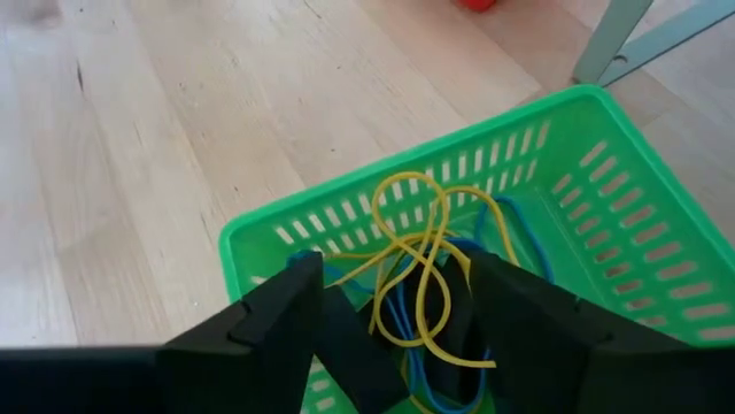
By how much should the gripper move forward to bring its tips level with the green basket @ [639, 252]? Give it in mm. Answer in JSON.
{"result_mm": 28}
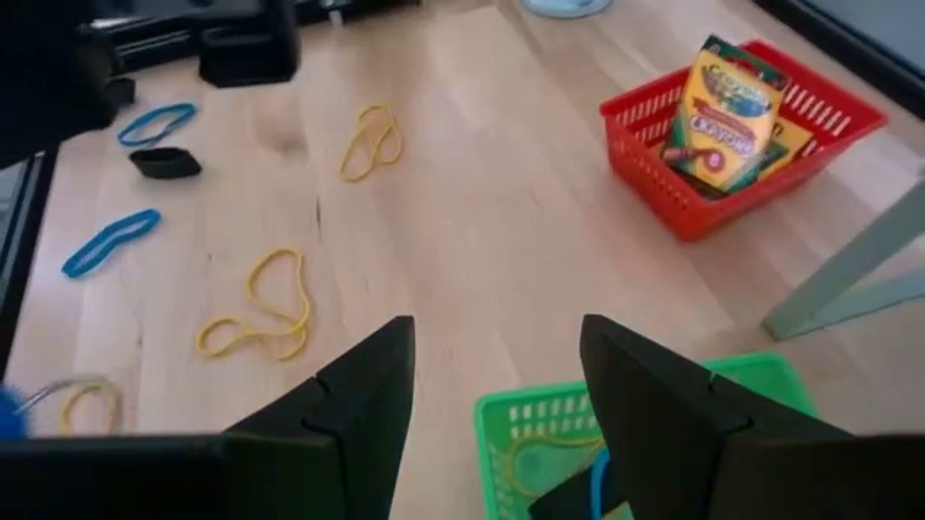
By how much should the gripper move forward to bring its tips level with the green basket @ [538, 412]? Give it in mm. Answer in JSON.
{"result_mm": 102}
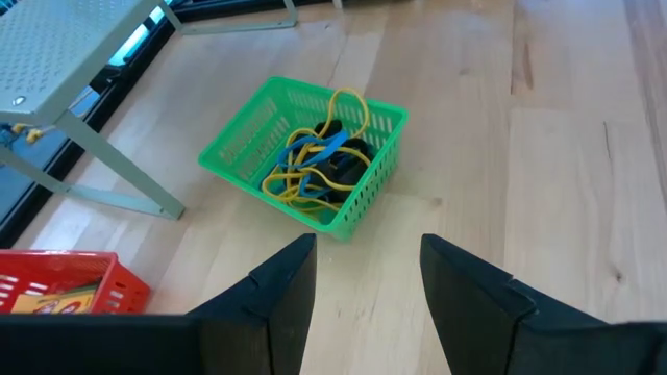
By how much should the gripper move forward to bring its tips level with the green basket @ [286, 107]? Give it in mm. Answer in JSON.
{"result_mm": 258}
